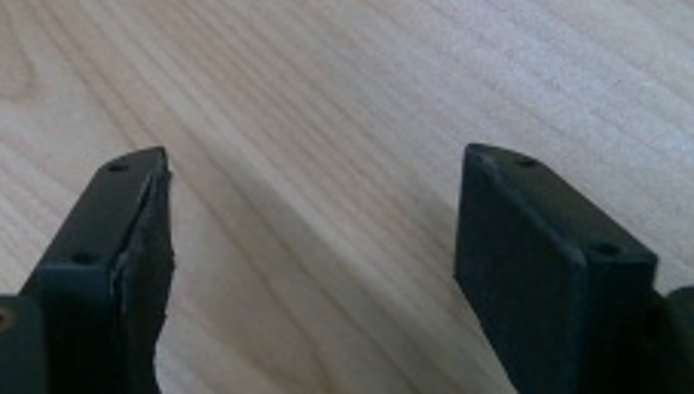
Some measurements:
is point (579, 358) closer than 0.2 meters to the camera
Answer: yes
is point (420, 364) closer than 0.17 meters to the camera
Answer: yes
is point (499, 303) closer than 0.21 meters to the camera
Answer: yes
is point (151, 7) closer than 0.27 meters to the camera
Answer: yes
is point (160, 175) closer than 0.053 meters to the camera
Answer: no
